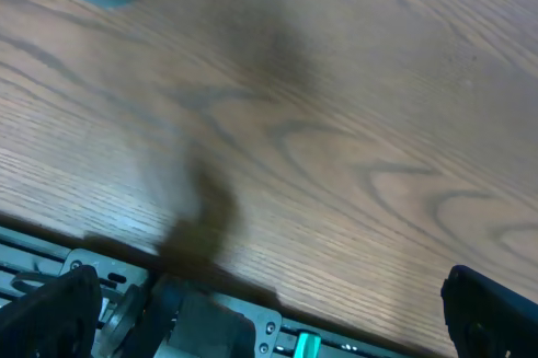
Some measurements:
Q1. In a straight line, how far is the metal rail seen at (14, 260) from the fingertips (m)? Roughly is fine.
A1. about 0.29m

